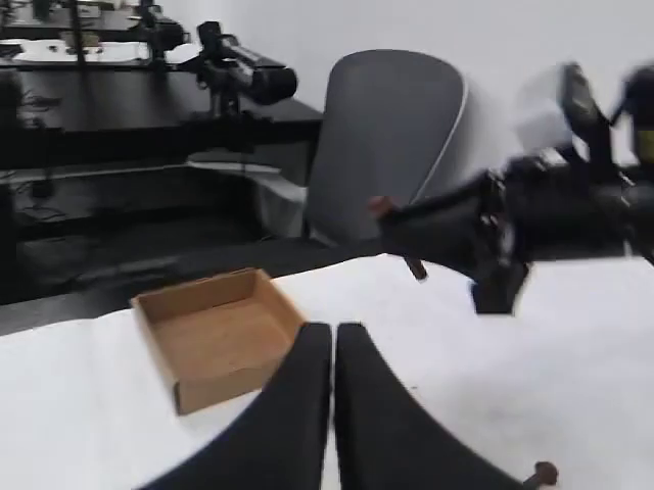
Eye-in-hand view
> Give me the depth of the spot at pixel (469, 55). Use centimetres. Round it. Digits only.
104
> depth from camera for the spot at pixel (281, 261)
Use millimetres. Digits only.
739
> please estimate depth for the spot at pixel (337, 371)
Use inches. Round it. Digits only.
4
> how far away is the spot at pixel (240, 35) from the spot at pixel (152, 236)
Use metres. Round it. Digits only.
0.97
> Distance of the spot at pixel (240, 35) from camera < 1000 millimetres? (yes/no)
no
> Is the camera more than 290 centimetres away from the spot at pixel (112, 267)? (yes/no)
no
